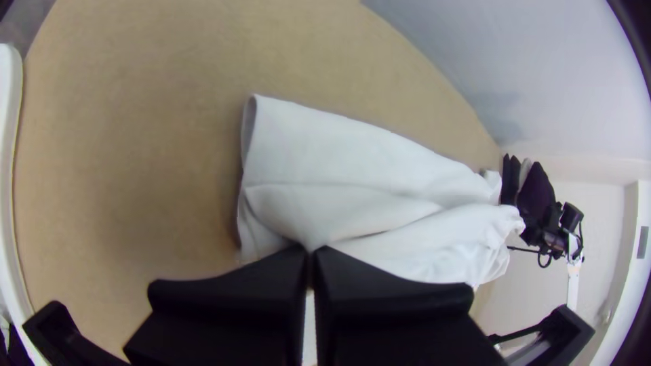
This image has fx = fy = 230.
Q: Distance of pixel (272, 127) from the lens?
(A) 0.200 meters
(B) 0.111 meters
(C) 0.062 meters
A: B
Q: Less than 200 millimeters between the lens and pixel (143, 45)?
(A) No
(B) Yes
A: B
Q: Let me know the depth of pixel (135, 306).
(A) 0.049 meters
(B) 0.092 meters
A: B
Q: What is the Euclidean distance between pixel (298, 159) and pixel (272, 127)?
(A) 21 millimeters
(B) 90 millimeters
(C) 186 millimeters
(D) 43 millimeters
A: A
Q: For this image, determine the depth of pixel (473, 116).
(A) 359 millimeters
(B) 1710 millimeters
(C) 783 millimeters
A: A
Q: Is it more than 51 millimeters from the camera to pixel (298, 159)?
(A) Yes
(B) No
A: A
